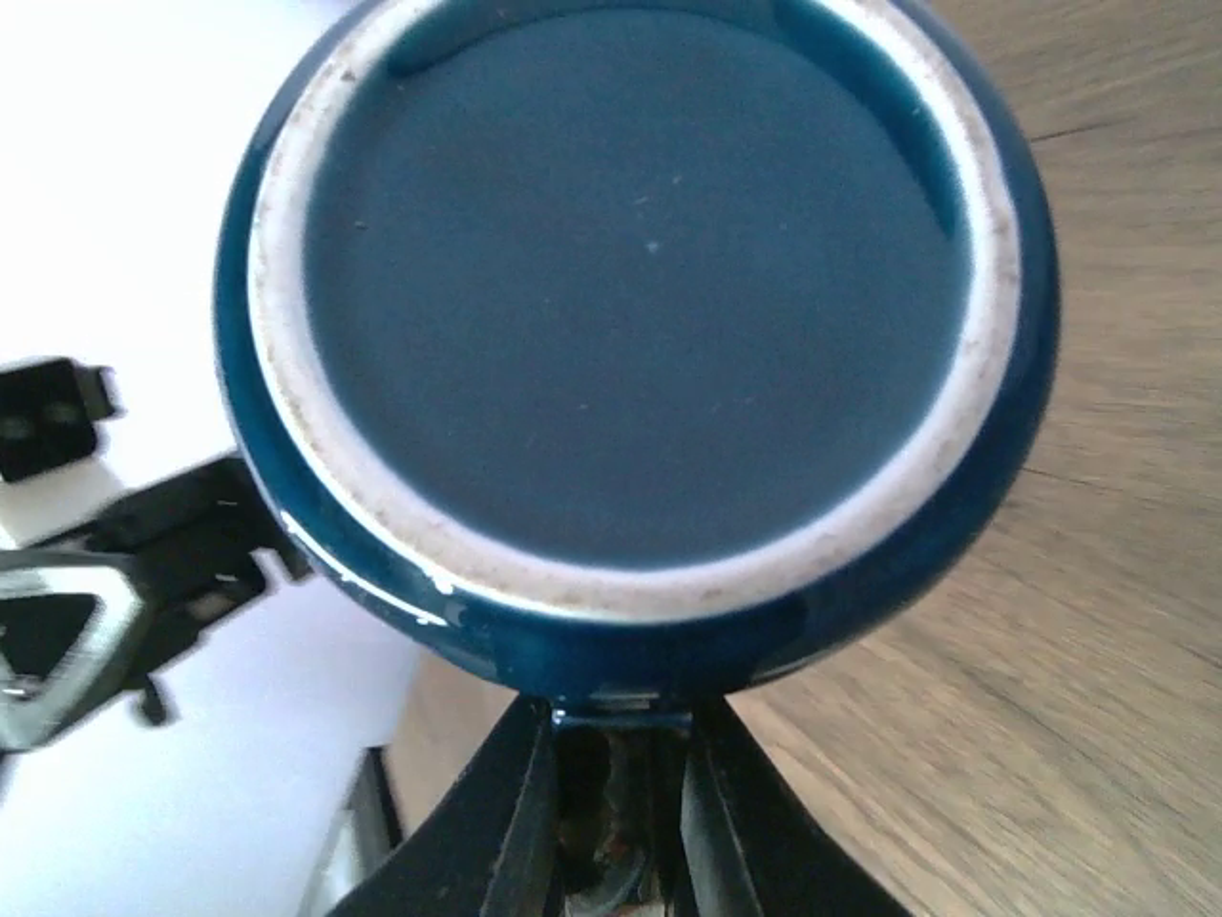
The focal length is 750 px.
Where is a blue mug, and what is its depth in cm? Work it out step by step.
Pixel: (638, 319)
Edges: (218, 355), (1054, 355)
Size in pixels = 1054 - 218 = 836 px
Physical size: about 7.5 cm
Depth = focal length * physical size / size in pixels = 750 * 7.5 / 836 = 6.7 cm
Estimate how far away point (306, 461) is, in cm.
6.3
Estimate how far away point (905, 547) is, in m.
0.062
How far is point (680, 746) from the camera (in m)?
0.079
